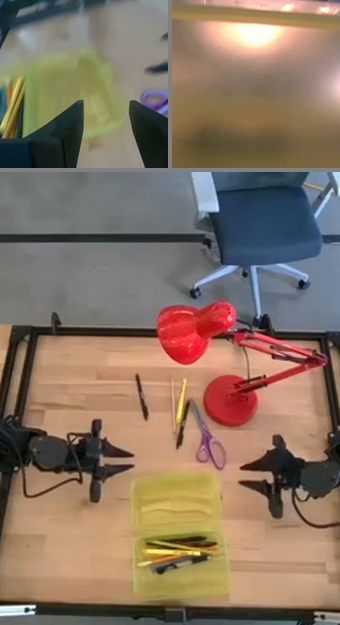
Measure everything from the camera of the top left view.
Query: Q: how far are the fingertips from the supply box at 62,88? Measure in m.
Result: Around 0.209 metres, I'd say.
